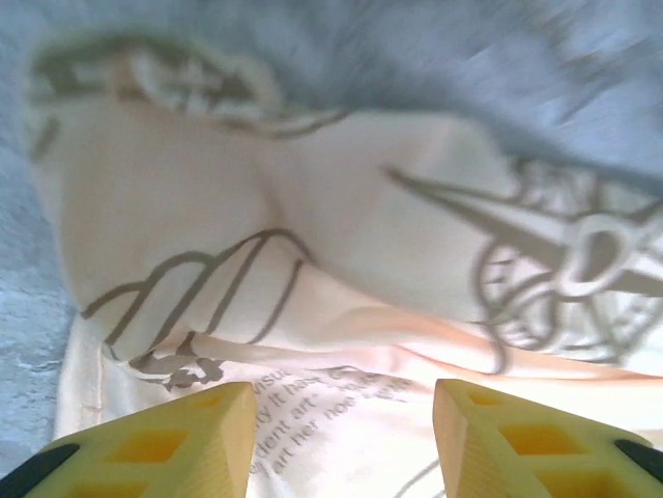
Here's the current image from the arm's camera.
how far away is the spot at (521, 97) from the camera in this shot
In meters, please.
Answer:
0.09 meters
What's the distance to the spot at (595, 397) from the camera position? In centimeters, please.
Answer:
14 centimeters
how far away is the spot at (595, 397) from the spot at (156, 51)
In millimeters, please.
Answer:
164 millimeters
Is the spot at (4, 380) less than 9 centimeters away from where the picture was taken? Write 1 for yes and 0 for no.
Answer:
0
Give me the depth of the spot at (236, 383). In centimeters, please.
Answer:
9 centimeters
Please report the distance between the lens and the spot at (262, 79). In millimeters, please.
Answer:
82 millimeters
